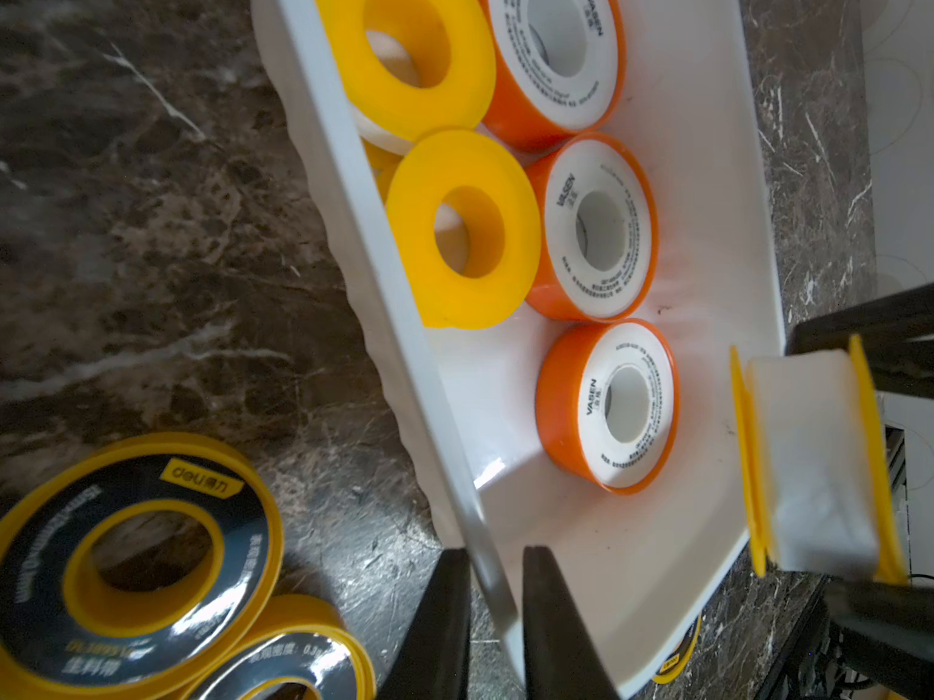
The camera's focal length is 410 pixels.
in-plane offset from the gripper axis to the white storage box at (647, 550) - Right: 5.8 centimeters, then down: 5.1 centimeters
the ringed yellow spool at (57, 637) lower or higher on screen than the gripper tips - Lower
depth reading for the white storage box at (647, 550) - 15.7 centimeters
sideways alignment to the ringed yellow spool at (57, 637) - Left: 9.3 centimeters
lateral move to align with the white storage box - Right: 5.8 centimeters
